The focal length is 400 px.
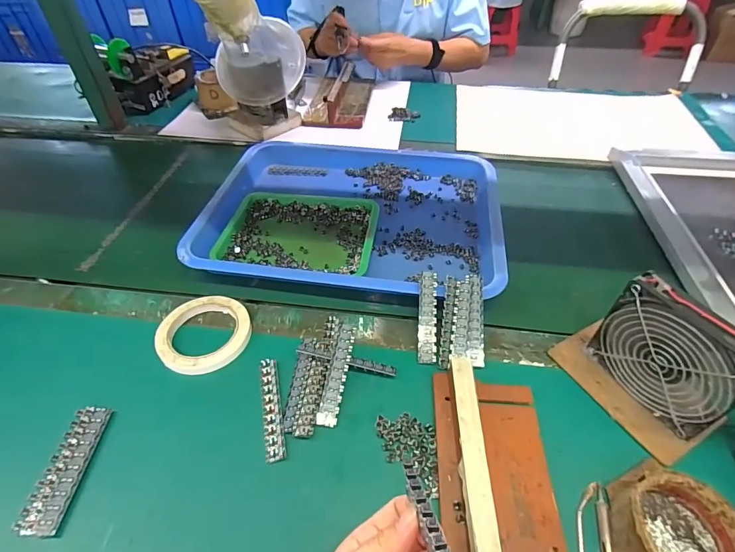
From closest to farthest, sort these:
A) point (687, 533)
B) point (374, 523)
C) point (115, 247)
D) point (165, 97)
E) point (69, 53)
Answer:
point (374, 523) < point (687, 533) < point (115, 247) < point (69, 53) < point (165, 97)

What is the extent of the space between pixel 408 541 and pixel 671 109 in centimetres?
101.1

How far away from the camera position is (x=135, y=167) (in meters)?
0.841

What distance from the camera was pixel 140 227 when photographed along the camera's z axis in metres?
0.621

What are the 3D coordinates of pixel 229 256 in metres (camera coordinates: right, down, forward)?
(-0.194, -0.028, 0.564)

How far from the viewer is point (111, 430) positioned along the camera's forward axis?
1.298ft

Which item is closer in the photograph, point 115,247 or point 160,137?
point 115,247

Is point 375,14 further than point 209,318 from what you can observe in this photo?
Yes

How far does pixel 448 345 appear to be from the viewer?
44.7 centimetres

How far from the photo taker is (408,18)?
1015 mm

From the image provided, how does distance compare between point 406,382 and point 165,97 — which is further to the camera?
point 165,97

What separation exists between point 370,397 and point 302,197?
1.176 feet

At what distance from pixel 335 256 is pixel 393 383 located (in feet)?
0.694

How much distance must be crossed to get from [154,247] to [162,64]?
601 mm

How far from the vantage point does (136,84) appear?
87.9 centimetres

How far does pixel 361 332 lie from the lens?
0.482 m

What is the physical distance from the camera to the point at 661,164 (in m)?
0.730

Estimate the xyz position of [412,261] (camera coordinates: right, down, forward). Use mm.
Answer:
(63, -21, 565)

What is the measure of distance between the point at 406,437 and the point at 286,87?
682 millimetres

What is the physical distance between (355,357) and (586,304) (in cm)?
31.3

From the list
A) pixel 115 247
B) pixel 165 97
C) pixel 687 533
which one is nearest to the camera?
pixel 687 533

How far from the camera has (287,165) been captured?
2.428 feet

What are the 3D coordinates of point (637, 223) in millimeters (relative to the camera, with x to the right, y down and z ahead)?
(420, -81, 625)
